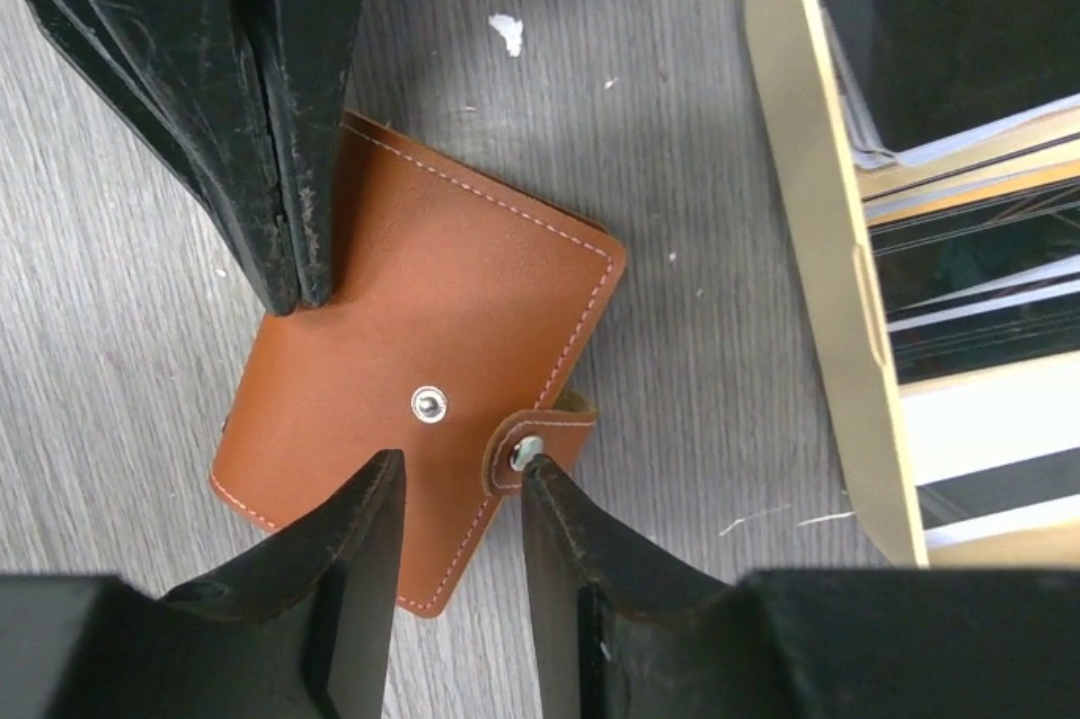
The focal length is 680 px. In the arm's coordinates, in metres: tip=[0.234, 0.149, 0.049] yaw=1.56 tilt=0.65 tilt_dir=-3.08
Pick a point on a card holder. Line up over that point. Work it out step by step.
Card holder: pixel (423, 368)
Where the gripper would land: (461, 451)
Offset right in the image ≈ -0.009 m
Offset up in the image ≈ 0.020 m
Image right, in the arm's axes = (cos(yaw), sin(yaw)) = (cos(1.56), sin(1.56)) = (0.011, 1.000)
Image up, in the arm's axes = (-sin(yaw), cos(yaw)) = (-1.000, 0.011)
Move = offset right · image right + offset up · image up = -0.009 · (0.011, 1.000) + 0.020 · (-1.000, 0.011) = (-0.020, -0.009) m
New position = tip + move = (0.234, 0.149) + (-0.020, -0.009) = (0.214, 0.140) m
Distance to move = √((-0.020)² + (-0.009)²) = 0.022 m
Already lined up (within 0.02 m)? 0.022 ≥ 0.02, so no
